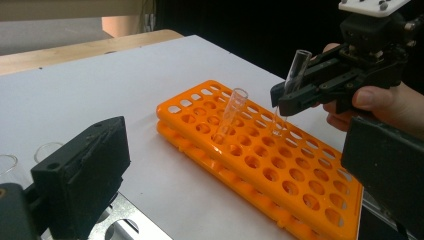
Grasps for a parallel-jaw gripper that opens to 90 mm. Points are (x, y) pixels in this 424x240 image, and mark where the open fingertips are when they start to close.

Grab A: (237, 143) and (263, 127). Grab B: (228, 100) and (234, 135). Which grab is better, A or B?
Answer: B

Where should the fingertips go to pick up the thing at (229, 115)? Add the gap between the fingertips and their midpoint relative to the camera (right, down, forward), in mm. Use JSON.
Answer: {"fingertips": [[217, 114], [243, 117]], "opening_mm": 28, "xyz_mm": [19, -4, 221]}

